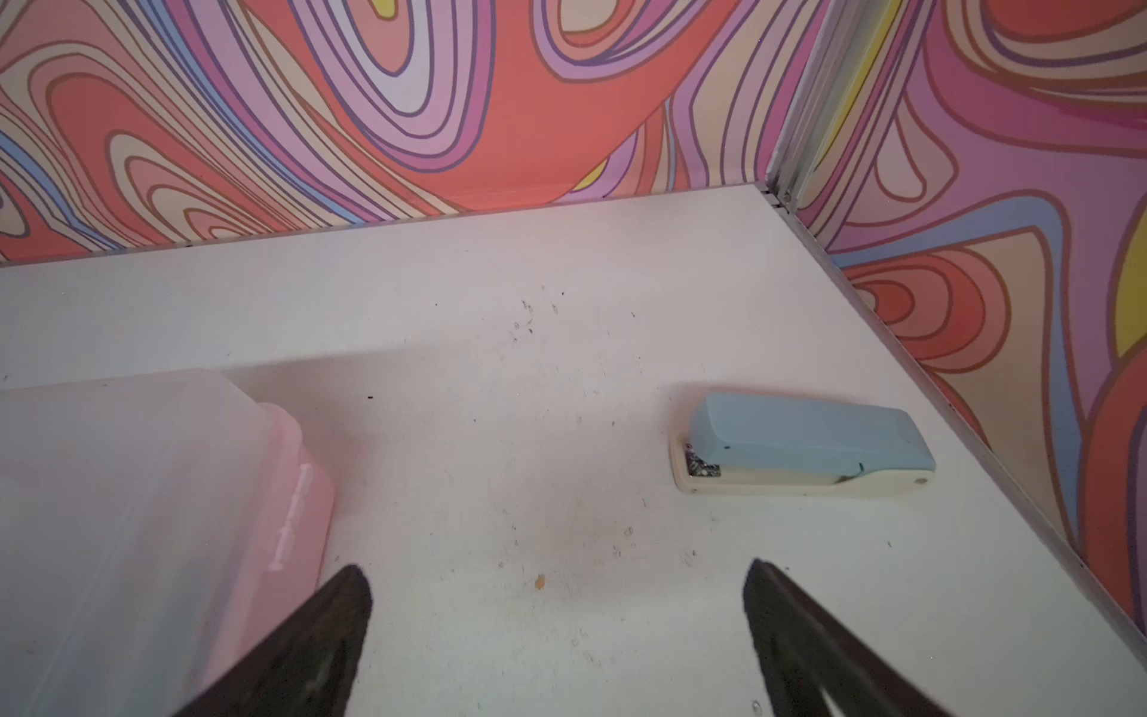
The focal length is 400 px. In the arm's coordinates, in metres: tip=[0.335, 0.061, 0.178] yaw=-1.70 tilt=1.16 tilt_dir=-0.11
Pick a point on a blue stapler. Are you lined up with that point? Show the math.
Blue stapler: pixel (762, 444)
Spot straight below the gripper: (562, 659)
Error right in the picture ≈ 0.120 m
Error up in the picture ≈ 0.089 m
Picture right, in the arm's axes = (cos(yaw), sin(yaw)) = (cos(-1.70), sin(-1.70)) = (-0.129, -0.992)
Picture up, in the arm's axes = (-sin(yaw), cos(yaw)) = (0.992, -0.129)
Move = error right × picture right + error up × picture up = 0.120 × (-0.129, -0.992) + 0.089 × (0.992, -0.129) = (0.073, -0.131) m
New position = tip + move = (0.335, 0.061) + (0.073, -0.131) = (0.408, -0.070) m
Distance to move = √(0.073² + (-0.131)²) = 0.150 m
Lined up (within 0.02 m)? 0.150 ≥ 0.02, so no
